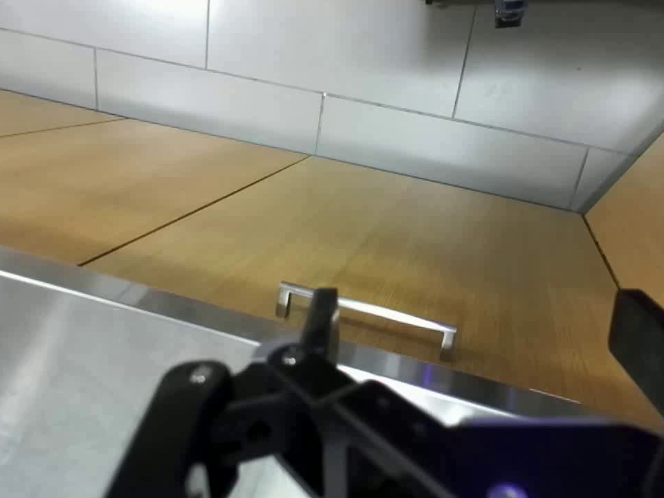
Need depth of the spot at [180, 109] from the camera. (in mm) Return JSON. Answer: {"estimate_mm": 1087}
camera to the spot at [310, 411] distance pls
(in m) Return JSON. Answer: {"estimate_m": 0.10}
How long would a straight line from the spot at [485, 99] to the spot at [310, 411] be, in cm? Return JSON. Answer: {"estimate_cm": 90}
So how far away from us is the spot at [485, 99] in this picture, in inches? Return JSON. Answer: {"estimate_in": 35}
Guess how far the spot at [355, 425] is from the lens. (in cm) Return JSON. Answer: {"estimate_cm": 9}
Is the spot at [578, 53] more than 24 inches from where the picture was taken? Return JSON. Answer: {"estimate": true}
